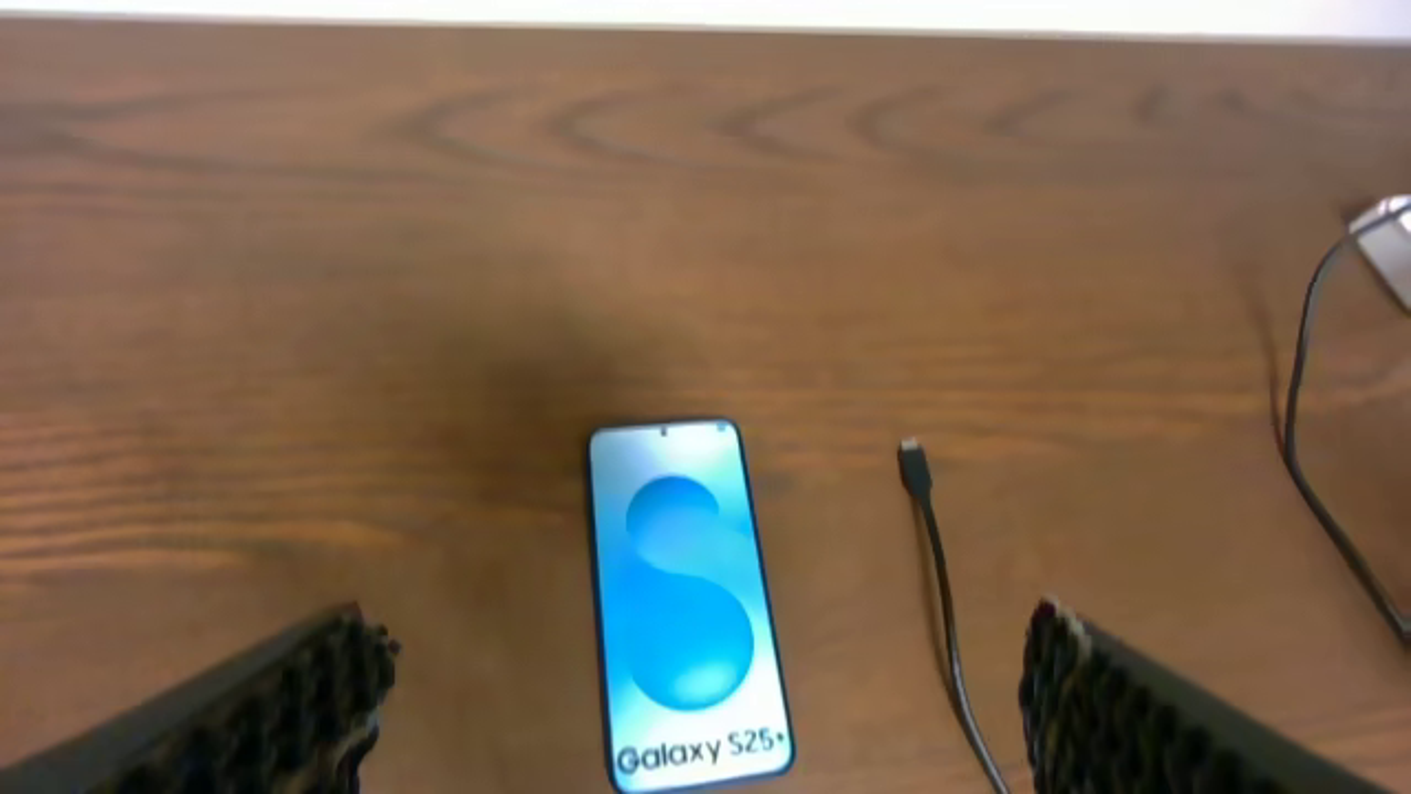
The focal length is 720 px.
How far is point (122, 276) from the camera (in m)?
0.348
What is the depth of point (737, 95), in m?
0.481
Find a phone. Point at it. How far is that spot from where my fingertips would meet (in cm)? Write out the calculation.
Where the fingertips would meet: at (704, 651), depth ≈ 9.5 cm
Phone: at (688, 649), depth ≈ 29.9 cm
Ahead = object depth - fingertip depth = 29.9 - 9.5 = 20.4 cm
Right of the fingertips ≈ -0.8 cm
Down from the fingertips ≈ 7.2 cm
Straight-line distance = √(ahead² + right² + down²) = √(20.4² + (-0.8)² + 7.2²) = 21.6 cm
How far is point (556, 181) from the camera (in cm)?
42.0
